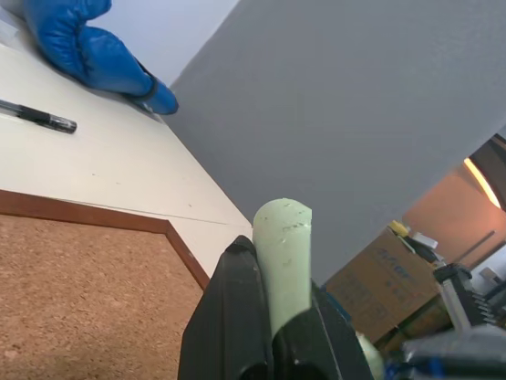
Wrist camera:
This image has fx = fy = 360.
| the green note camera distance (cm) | 7.6 |
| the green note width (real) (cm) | 1.0 |
